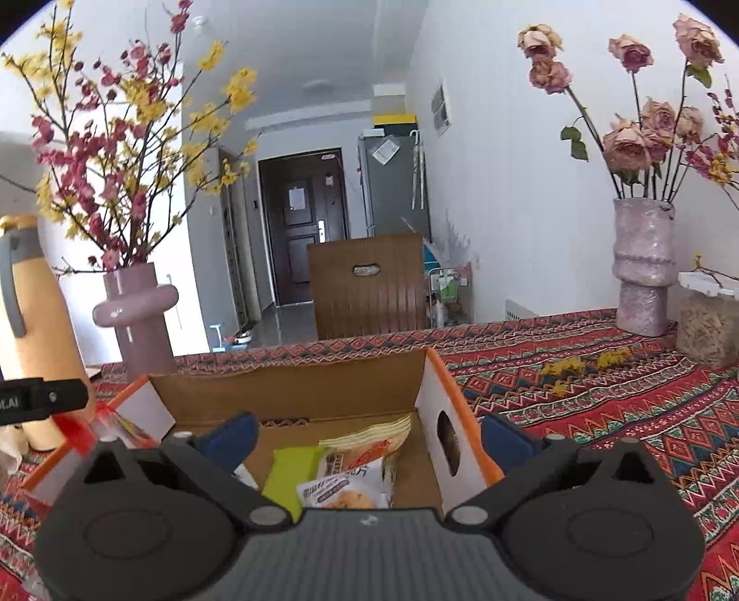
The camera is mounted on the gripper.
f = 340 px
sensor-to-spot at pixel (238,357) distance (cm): 58.9
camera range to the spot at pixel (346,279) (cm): 114.1
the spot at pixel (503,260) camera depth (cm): 145.1
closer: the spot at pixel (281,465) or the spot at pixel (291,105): spot at pixel (281,465)
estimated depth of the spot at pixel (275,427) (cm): 34.9
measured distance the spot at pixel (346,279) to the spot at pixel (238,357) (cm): 61.6
